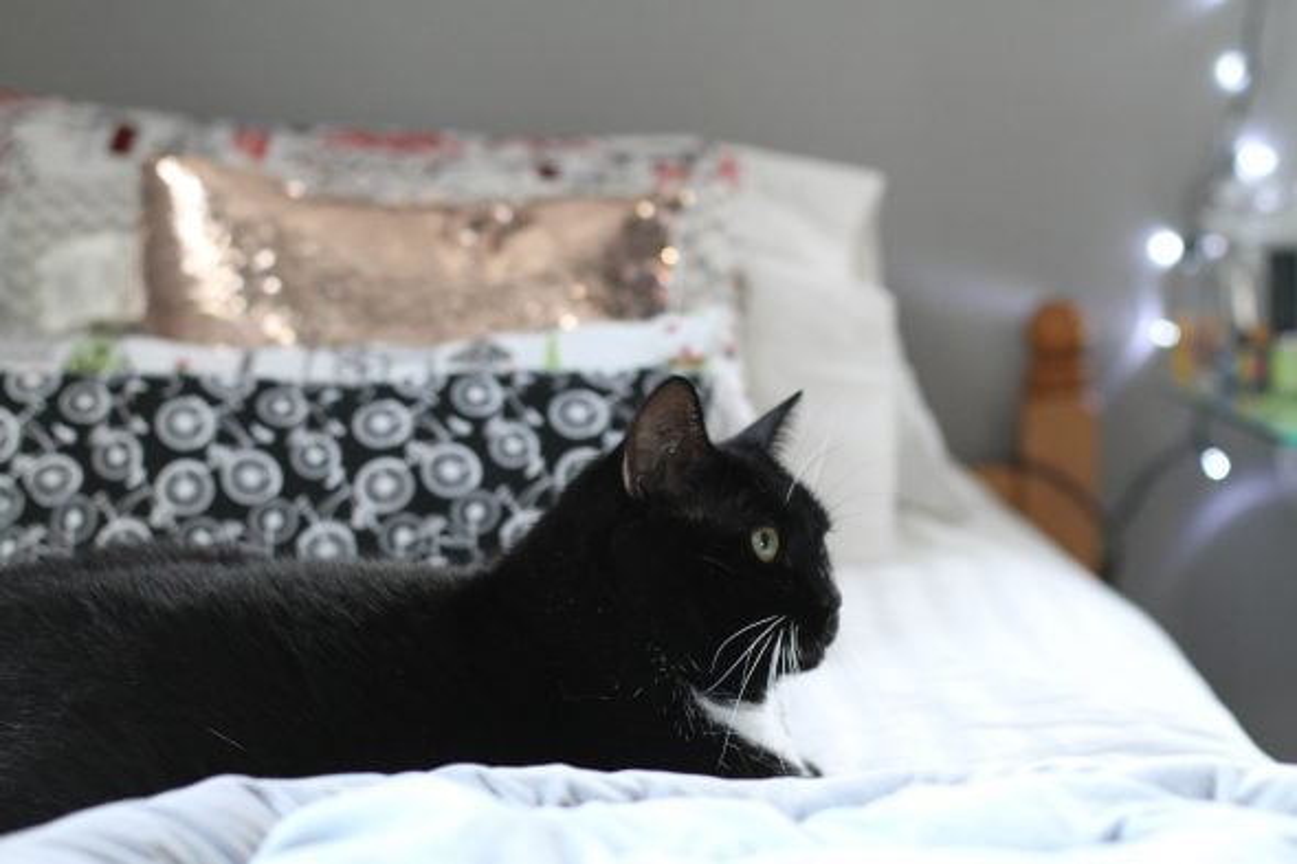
**Do you think the spot at (898, 264) or the spot at (326, 297) is closer to the camera? Answer in a sentence.**
That's the spot at (326, 297).

**What's the depth of the sequined cushion located at (388, 262) in this frame? Answer in a sentence.**
The depth is 185 cm.

**Kindly provide the distance between the spot at (726, 181) and the sequined cushion located at (388, 262). Answer in a sentence.**
I get 35 cm.

**How much further from the camera does the spot at (726, 181) appear to be than the spot at (275, 506)? Tell me briefly.**
Around 40 cm deeper.

**How far is the spot at (326, 297) from the spot at (898, 264)? Answer in a sentence.**
That's roughly 72 cm.

